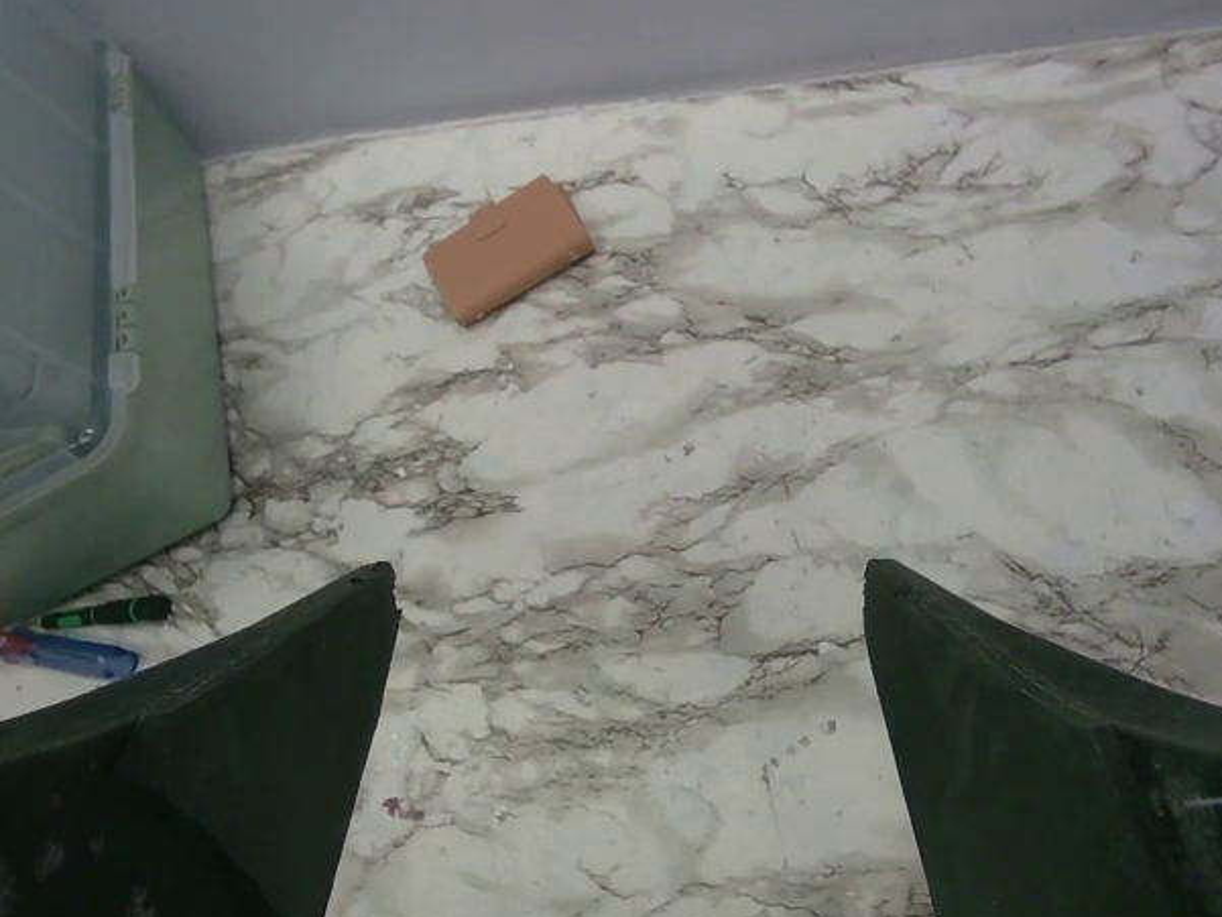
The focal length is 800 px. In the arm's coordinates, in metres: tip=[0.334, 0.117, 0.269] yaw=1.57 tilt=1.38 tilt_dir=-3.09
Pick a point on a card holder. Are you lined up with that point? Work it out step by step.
Card holder: at (521, 238)
Going straight down, the gripper lands at: (795, 778)
Offset right in the picture ≈ -0.145 m
Offset up in the picture ≈ 0.343 m
Picture right, in the arm's axes = (cos(yaw), sin(yaw)) = (cos(1.57), sin(1.57)) = (0.001, 1.000)
Picture up, in the arm's axes = (-sin(yaw), cos(yaw)) = (-1.000, 0.001)
Move = offset right × picture right + offset up × picture up = -0.145 × (0.001, 1.000) + 0.343 × (-1.000, 0.001) = (-0.343, -0.145) m
Goal = tip + move = (0.334, 0.117) + (-0.343, -0.145) = (-0.009, -0.028) m
Distance to move = √((-0.343)² + (-0.145)²) = 0.372 m
Lined up (within 0.02 m)? 0.372 ≥ 0.02, so no
